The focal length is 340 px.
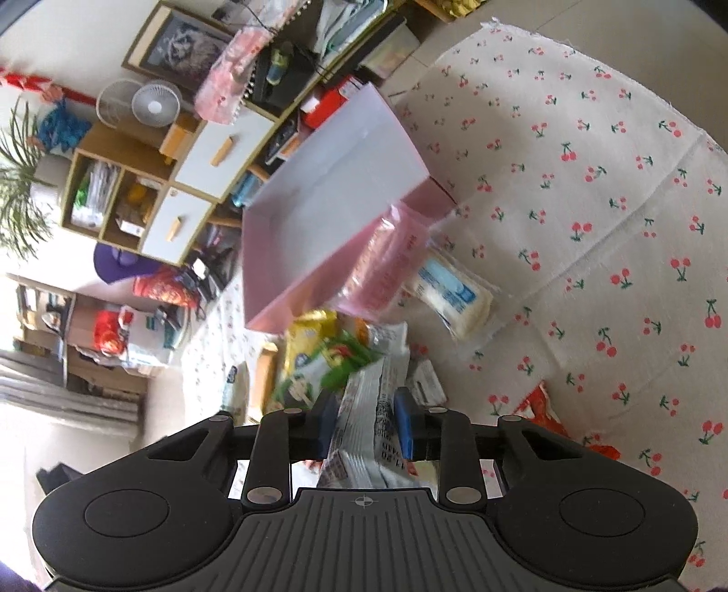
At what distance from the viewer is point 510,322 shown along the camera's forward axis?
0.213 meters

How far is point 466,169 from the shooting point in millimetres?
264

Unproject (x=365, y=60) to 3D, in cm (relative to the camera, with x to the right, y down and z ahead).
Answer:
(-0.2, -79.4, 84.9)

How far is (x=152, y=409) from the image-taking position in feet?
6.482

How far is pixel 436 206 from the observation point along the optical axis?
0.853 ft

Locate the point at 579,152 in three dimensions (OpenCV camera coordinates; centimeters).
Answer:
(15.6, -11.8, 19.1)

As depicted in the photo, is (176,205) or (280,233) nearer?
(280,233)

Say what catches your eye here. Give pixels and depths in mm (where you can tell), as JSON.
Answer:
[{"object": "silver-white printed packet", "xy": [373, 401]}, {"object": "white-blue bread packet", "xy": [455, 295], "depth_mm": 223}, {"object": "pink packet", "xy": [387, 263], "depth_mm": 249}, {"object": "orange-red packet", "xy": [546, 410], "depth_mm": 172}, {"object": "pink box", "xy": [291, 295], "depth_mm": 319}]

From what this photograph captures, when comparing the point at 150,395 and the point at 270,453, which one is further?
the point at 150,395

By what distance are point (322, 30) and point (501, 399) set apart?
1070 millimetres

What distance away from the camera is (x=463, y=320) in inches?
8.50

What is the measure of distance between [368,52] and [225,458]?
1.119 metres

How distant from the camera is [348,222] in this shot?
35.4 cm

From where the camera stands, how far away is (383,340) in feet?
0.855

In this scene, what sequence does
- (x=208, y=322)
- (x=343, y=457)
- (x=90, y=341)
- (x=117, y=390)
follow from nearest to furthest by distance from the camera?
(x=343, y=457) → (x=208, y=322) → (x=90, y=341) → (x=117, y=390)

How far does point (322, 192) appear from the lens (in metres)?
0.400

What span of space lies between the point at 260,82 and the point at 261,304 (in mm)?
805

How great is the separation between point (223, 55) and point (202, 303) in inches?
43.44
